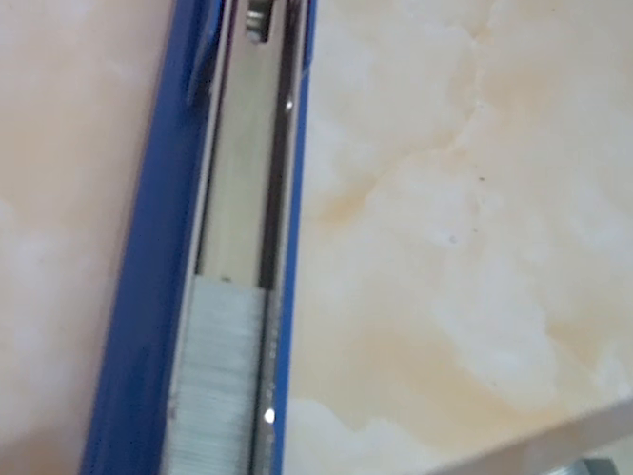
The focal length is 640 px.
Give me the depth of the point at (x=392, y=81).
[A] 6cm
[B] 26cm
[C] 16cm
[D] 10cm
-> [C] 16cm
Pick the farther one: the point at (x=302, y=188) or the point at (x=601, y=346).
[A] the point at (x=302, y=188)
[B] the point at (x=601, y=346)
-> [B] the point at (x=601, y=346)
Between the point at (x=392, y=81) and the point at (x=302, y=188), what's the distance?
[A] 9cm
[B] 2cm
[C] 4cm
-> [C] 4cm
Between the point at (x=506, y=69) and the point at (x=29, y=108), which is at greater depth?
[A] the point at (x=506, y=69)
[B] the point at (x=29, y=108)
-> [A] the point at (x=506, y=69)
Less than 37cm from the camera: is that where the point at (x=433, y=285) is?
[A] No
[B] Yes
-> [B] Yes
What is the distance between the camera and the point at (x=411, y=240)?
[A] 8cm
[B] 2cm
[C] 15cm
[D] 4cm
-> [C] 15cm
